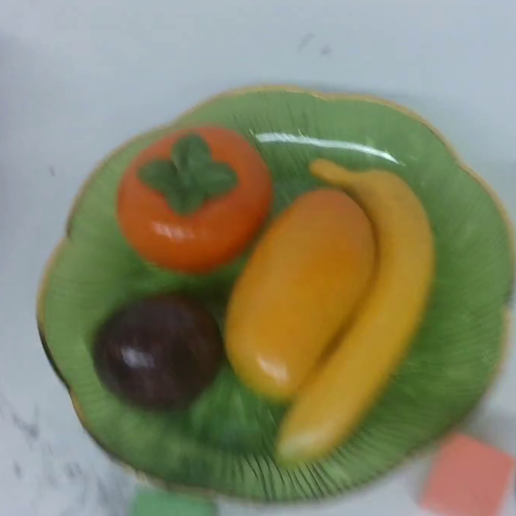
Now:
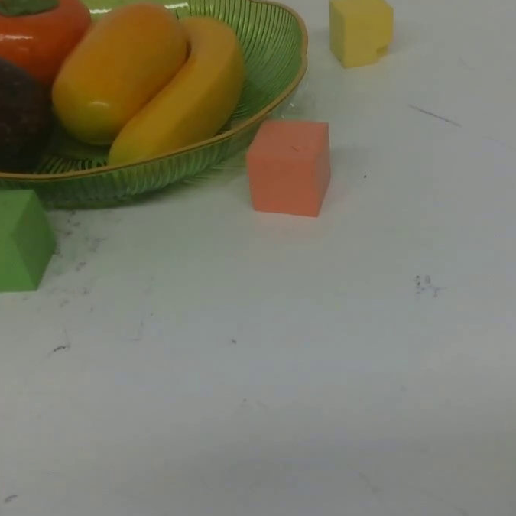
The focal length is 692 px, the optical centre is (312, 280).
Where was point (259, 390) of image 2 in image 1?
out of view
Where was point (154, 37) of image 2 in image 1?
[340, 270]
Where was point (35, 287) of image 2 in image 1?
out of view
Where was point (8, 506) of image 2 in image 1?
out of view
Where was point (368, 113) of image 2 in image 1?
out of view
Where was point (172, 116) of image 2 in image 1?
[350, 400]
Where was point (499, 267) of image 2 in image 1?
out of view
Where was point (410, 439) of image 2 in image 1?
out of view
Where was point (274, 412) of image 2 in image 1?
out of view
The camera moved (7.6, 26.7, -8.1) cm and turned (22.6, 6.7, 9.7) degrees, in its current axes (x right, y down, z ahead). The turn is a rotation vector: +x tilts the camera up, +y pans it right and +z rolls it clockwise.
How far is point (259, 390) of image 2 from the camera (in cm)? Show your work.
In image 1: out of view, so can't triangulate
Estimated depth ≈ 27.5 cm
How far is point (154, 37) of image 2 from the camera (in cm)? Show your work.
In image 1: (340, 270)
Lens distortion: small
Corrected for the turn = (340, 270) rotated by (-22.6, -6.7, -9.7) degrees = (280, 558)
Shift in y = 558 - 37 = 521 px
Pixels from centre = 558 - 280 = 278 px
Depth = (focal length · move down - pixels from centre · move ahead) / shift = (692 · 26.7 - 278 · (-8.1)) / 521 = (18476.4 - (-2251.8)) / 521 = 20728.2 / 521 = 39.8 cm
